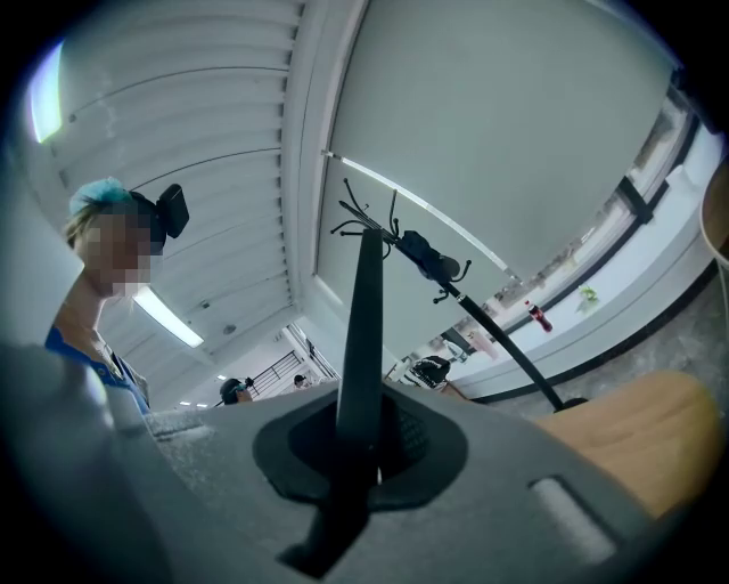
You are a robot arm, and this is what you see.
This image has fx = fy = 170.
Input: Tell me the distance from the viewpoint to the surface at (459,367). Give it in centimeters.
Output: 139.6 cm
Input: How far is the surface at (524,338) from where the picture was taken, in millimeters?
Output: 890 mm
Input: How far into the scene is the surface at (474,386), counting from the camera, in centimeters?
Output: 118.6 cm
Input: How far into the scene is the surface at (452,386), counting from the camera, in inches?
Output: 50.4 in
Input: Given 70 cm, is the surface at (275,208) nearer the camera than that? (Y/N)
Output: N
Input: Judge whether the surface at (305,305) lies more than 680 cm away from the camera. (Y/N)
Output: N
